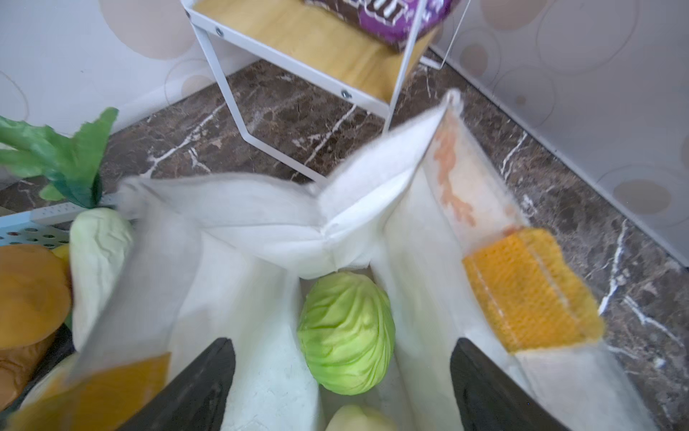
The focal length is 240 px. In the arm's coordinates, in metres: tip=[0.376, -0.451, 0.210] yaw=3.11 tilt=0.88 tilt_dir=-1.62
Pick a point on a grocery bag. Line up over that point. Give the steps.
Grocery bag: at (261, 220)
Going straight down, the gripper lands at: (335, 343)
Error right in the picture ≈ -0.035 m
Error up in the picture ≈ 0.050 m
Picture right, in the arm's axes = (cos(yaw), sin(yaw)) = (cos(3.11), sin(3.11)) = (-1.000, 0.032)
Picture up, in the arm's axes = (-sin(yaw), cos(yaw)) = (-0.032, -1.000)
Move = error right · picture right + error up · picture up = -0.035 · (-1.000, 0.032) + 0.050 · (-0.032, -1.000) = (0.033, -0.051) m
Goal = tip + move = (0.376, -0.451) + (0.033, -0.051) = (0.409, -0.502) m
Length of the move = √(0.033² + (-0.051)²) = 0.061 m
Already lined up (within 0.02 m)? 0.061 ≥ 0.02, so no
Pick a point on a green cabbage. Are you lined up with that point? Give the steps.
Green cabbage: at (346, 332)
Going straight down, the gripper lands at: (335, 343)
Error right in the picture ≈ 0.010 m
Error up in the picture ≈ 0.007 m
Picture right, in the arm's axes = (cos(yaw), sin(yaw)) = (cos(3.11), sin(3.11)) = (-1.000, 0.032)
Picture up, in the arm's axes = (-sin(yaw), cos(yaw)) = (-0.032, -1.000)
Move = error right · picture right + error up · picture up = 0.010 · (-1.000, 0.032) + 0.007 · (-0.032, -1.000) = (-0.010, -0.007) m
Goal = tip + move = (0.376, -0.451) + (-0.010, -0.007) = (0.366, -0.458) m
Length of the move = √((-0.010)² + (-0.007)²) = 0.012 m
Lined up (within 0.02 m)? 0.012 < 0.02, so yes
